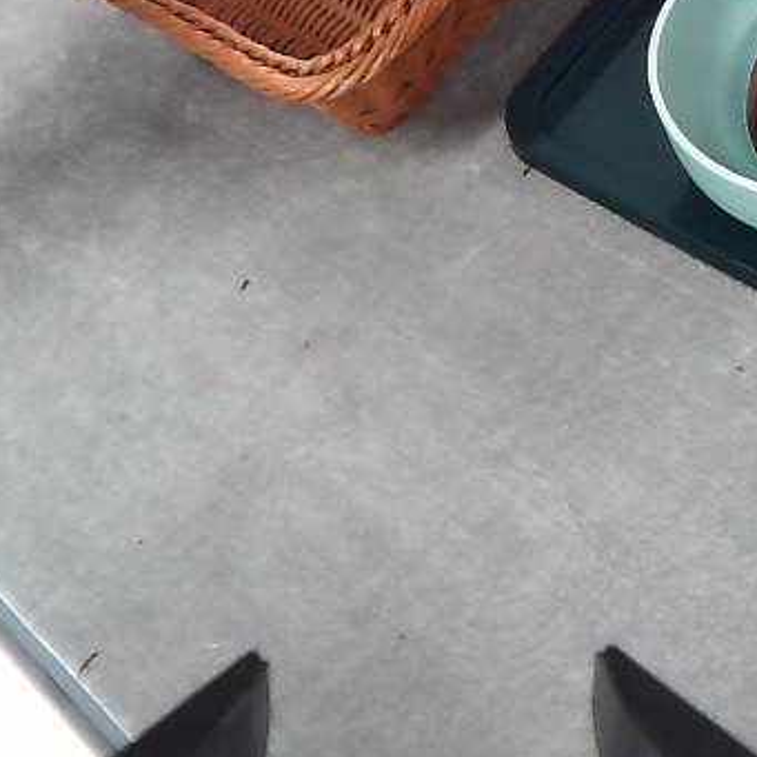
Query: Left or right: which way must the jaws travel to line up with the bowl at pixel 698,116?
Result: Right
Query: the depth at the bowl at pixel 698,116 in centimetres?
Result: 34.3 centimetres
